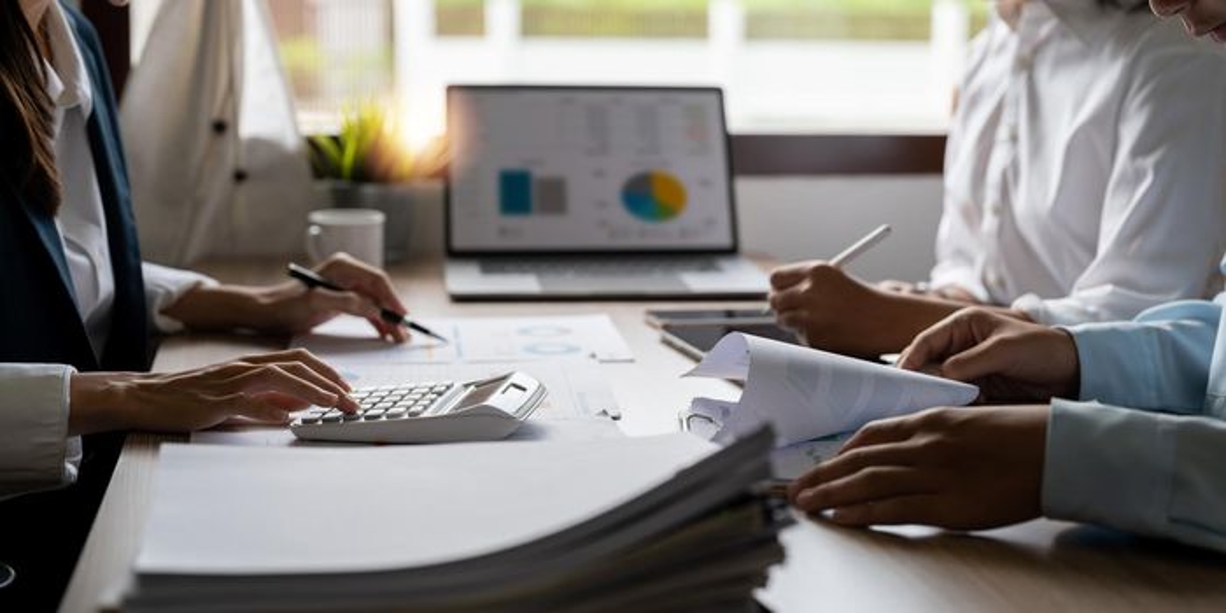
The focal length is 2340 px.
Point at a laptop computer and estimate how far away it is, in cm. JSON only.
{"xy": [591, 195], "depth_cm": 198.9}
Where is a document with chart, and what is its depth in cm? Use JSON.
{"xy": [475, 340], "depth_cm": 161.4}
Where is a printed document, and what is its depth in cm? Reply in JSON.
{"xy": [808, 393], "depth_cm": 131.4}
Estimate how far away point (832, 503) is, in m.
1.23
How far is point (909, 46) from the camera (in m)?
2.41
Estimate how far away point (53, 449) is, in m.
1.32
